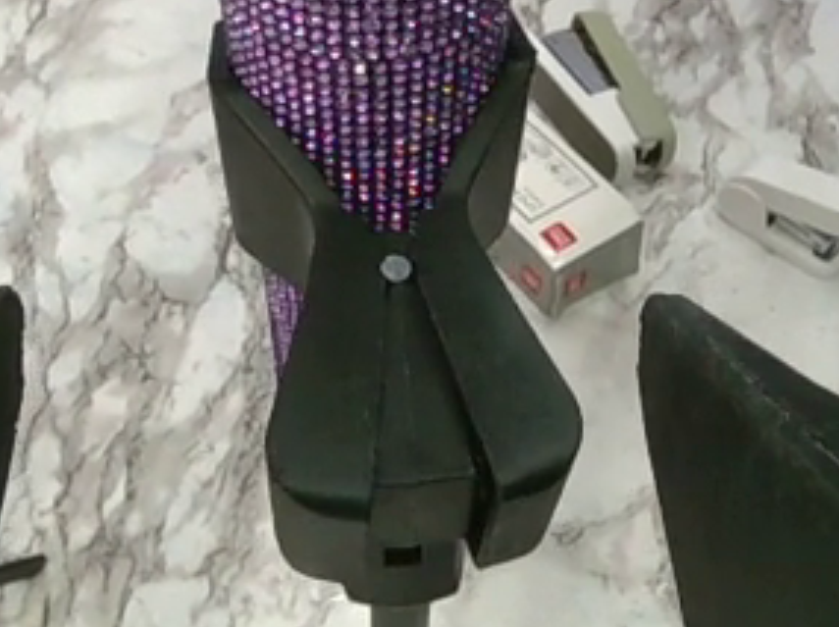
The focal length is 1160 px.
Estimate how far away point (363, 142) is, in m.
0.17
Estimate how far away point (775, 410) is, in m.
0.10
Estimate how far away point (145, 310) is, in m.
0.52
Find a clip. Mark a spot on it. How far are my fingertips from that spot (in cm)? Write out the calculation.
Where the fingertips would meet: pixel (331, 322), depth ≈ 14.9 cm
Clip: pixel (802, 213), depth ≈ 52.9 cm
Ahead = object depth - fingertip depth = 52.9 - 14.9 = 38.0 cm
Right of the fingertips ≈ 19.9 cm
Down from the fingertips ≈ -0.2 cm
Straight-line distance = √(ahead² + right² + down²) = √(38.0² + 19.9² + (-0.2)²) = 42.9 cm
